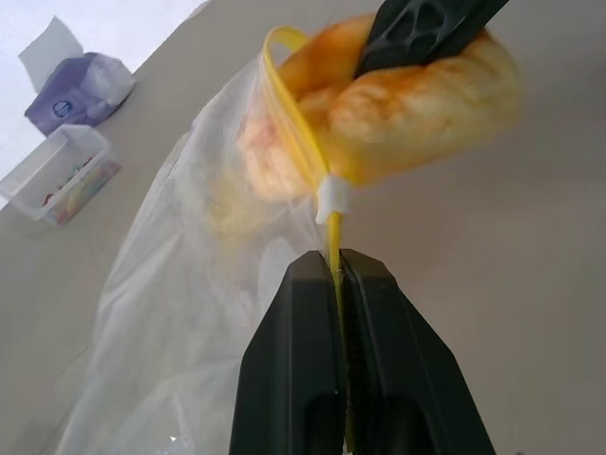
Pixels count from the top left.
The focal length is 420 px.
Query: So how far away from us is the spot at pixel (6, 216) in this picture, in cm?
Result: 52.0
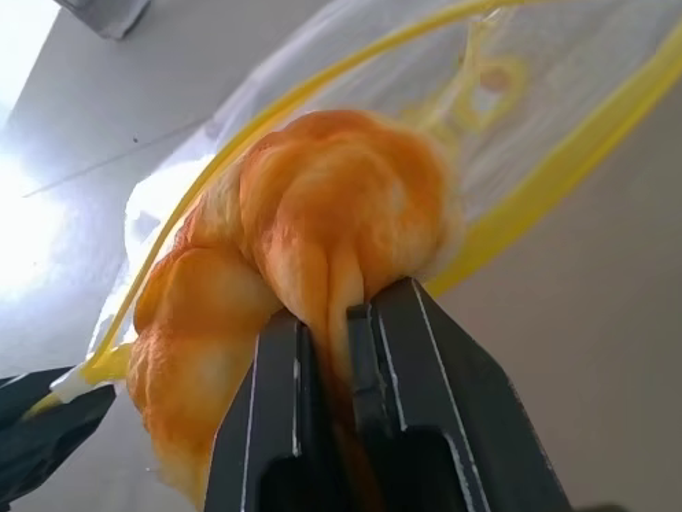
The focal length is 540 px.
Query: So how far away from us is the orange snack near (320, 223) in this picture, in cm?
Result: 8.0
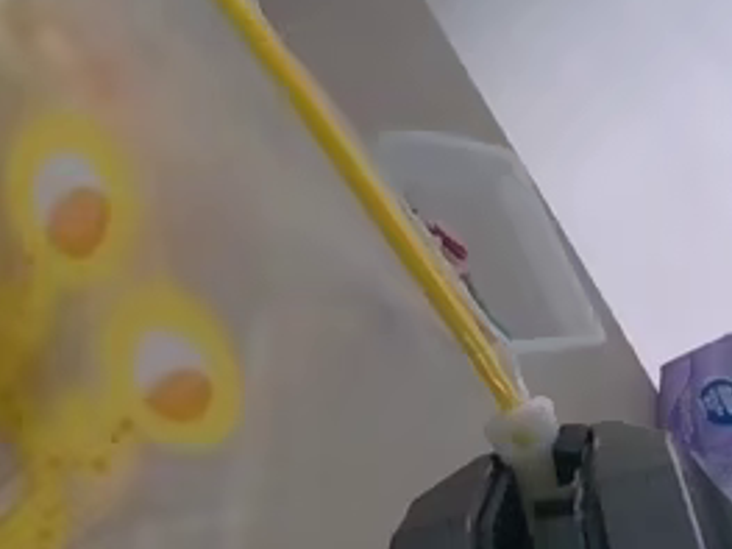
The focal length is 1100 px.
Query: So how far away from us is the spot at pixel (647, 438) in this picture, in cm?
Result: 8.0
